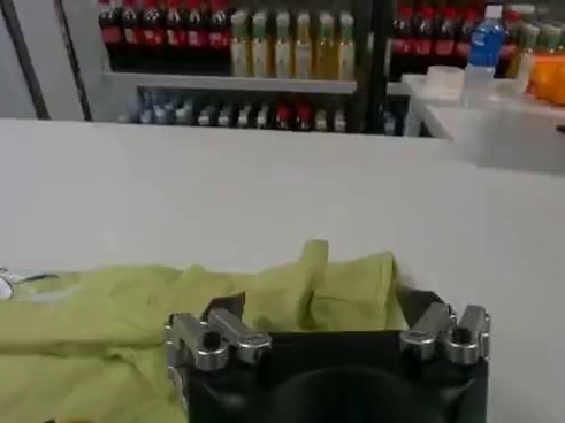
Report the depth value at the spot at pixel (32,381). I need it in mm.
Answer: About 256 mm
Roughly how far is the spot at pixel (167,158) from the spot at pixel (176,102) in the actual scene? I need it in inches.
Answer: About 40.6 in
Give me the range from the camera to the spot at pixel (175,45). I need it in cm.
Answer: About 131.3 cm
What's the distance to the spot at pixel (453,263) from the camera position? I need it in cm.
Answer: About 35.3 cm
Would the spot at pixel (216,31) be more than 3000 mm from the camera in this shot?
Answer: No
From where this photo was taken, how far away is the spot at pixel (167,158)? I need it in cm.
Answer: About 57.7 cm
